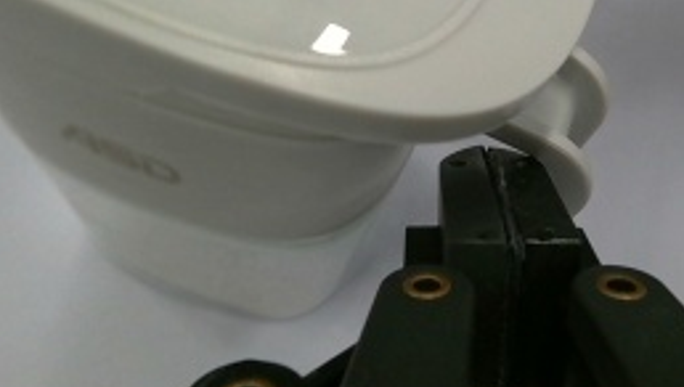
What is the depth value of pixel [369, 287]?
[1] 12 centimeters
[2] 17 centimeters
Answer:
2
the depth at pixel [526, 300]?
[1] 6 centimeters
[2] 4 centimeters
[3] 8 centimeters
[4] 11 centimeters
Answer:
3
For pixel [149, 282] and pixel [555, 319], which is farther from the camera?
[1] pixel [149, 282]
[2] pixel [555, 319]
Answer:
1
